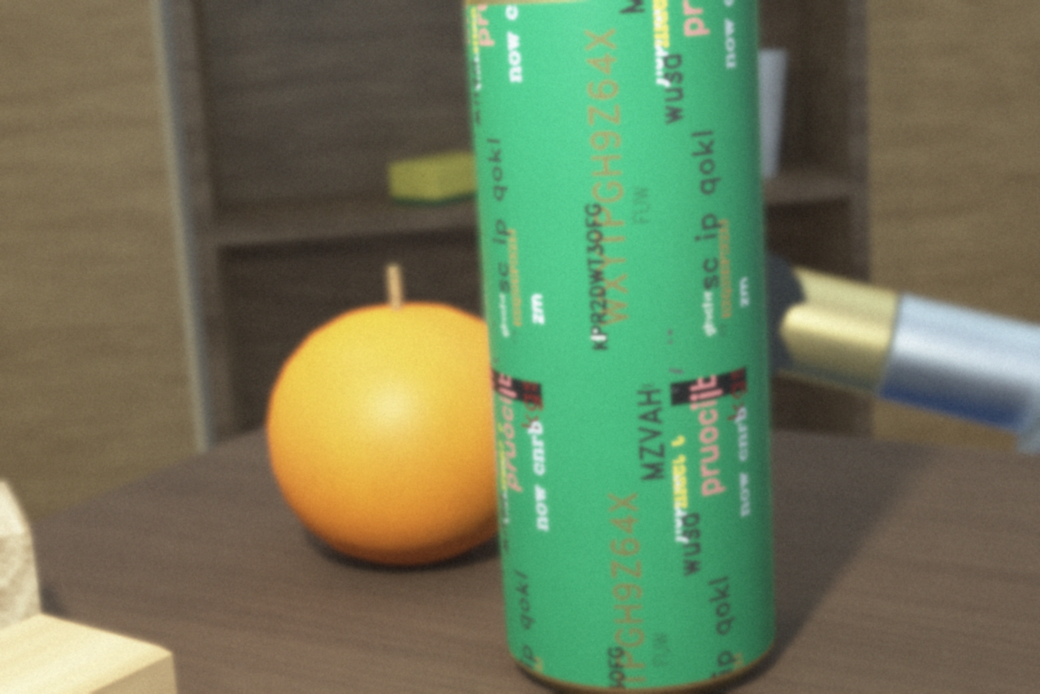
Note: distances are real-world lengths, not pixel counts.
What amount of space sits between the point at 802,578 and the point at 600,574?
3.25 inches

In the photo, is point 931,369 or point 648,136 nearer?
point 648,136

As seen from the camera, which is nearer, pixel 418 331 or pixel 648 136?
pixel 648 136

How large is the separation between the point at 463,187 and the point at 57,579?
114.2 centimetres

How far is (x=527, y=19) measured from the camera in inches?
11.36

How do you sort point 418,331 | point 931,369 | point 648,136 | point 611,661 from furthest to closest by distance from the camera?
1. point 931,369
2. point 418,331
3. point 611,661
4. point 648,136

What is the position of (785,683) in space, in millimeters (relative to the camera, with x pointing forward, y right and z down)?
(320, 50, 64)

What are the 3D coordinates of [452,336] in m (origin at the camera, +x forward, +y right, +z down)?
(0.381, -0.015, -0.002)

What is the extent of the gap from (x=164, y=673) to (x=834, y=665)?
0.131m

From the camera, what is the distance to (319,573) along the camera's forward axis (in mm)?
395

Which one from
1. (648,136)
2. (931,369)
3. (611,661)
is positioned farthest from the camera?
(931,369)

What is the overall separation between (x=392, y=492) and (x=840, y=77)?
1234 mm

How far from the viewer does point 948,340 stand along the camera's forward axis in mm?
680

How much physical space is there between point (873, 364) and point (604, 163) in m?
0.419

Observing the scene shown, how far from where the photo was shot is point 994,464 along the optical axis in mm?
445

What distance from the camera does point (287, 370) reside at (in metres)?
0.391

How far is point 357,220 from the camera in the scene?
4.856 ft

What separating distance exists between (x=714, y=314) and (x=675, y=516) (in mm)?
37

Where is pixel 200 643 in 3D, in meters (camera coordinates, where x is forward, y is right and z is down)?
(0.357, -0.068, 0.063)

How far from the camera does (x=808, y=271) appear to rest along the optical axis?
1686 millimetres

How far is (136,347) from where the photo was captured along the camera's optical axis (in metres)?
2.600

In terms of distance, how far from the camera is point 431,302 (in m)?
1.661
